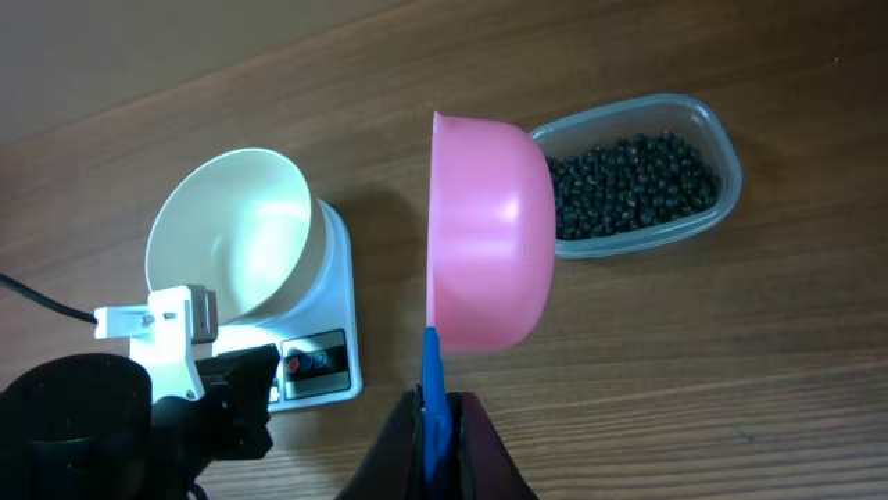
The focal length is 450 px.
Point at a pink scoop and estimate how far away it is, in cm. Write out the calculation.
Location: (491, 200)
Edges: (430, 232), (554, 236)
Size in the image = sqrt((554 - 430)^2 + (236 - 232)^2) = 124 px
Physical size: about 3.3 cm
Distance from the camera = focal length * physical size / size in the image = 450 * 3.3 / 124 = 12.0 cm
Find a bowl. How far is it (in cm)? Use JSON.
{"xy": [239, 234], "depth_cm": 46.0}
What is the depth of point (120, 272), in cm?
54.8
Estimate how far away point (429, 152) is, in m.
0.49
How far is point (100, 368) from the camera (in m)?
0.22
